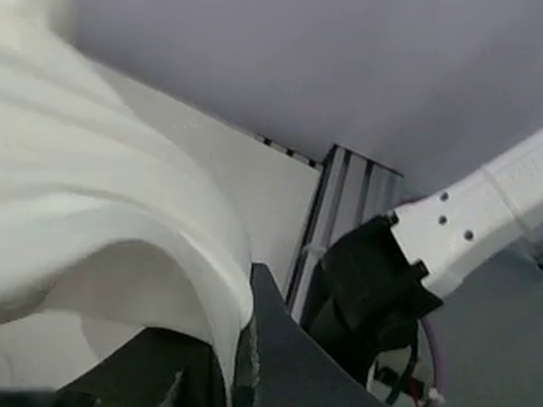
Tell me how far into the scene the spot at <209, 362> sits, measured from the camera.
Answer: Approximately 89 millimetres.
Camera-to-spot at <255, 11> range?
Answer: Approximately 732 millimetres.
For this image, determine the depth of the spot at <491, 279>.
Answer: Approximately 778 millimetres.
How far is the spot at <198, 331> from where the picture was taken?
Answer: Approximately 101 millimetres.
